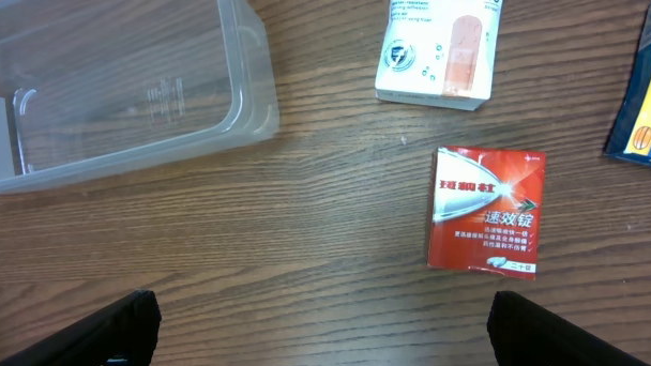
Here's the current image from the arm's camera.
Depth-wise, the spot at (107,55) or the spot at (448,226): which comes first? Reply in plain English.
Of the spot at (107,55) and the spot at (448,226), the shallower in depth is the spot at (448,226).
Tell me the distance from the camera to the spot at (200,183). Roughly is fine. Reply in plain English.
From where the picture was taken, the spot at (200,183) is about 13 inches away.
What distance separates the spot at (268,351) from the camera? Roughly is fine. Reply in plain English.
The estimated depth of the spot at (268,351) from the camera is 12 inches.
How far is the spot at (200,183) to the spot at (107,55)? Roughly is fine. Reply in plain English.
The segment joining the spot at (200,183) and the spot at (107,55) has a length of 6 inches.
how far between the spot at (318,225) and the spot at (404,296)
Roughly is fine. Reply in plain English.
The spot at (318,225) and the spot at (404,296) sit about 4 inches from each other.
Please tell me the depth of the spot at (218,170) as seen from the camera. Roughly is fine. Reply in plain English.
From the look of it, the spot at (218,170) is 12 inches from the camera.
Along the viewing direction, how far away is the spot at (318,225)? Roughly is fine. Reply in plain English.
Measured from the camera, the spot at (318,225) is 12 inches away.
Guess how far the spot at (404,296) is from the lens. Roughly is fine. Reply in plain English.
Relative to the camera, the spot at (404,296) sits at a depth of 11 inches.
